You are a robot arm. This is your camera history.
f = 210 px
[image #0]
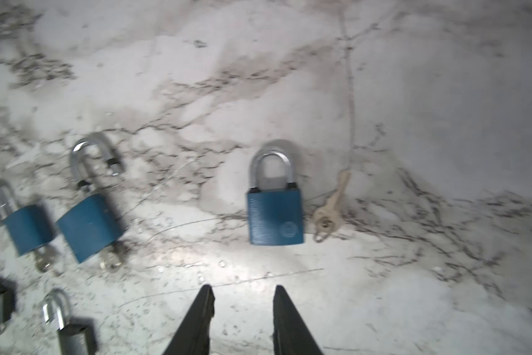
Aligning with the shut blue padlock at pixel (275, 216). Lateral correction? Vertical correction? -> Right: 2.2 cm, up: 0.5 cm.
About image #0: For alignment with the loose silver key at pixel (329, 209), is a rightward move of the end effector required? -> Yep.
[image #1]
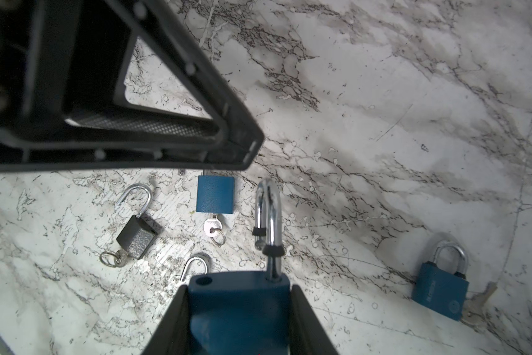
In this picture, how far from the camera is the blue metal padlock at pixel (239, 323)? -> ~8.2 cm.
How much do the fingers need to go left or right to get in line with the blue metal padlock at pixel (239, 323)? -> Left: 0.1 cm.
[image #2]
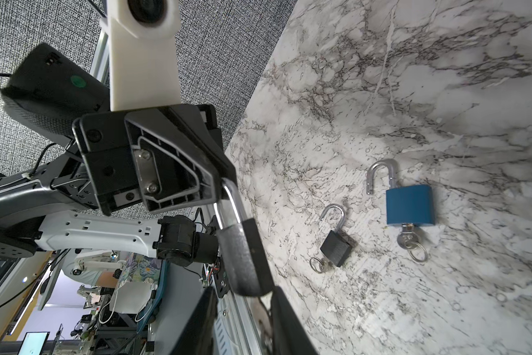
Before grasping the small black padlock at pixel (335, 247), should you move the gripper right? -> Yep.
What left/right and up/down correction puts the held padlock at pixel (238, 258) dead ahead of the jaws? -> Left: 0.1 cm, up: 2.2 cm.
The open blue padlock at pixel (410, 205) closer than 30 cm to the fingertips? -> Yep.
